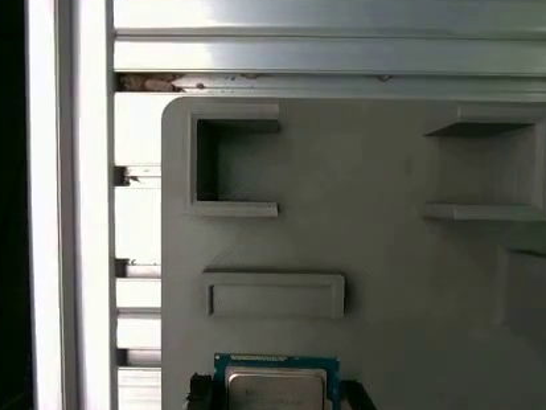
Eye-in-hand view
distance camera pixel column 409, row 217 8.6in
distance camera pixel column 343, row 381 6.2in
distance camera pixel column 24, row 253 41.2in
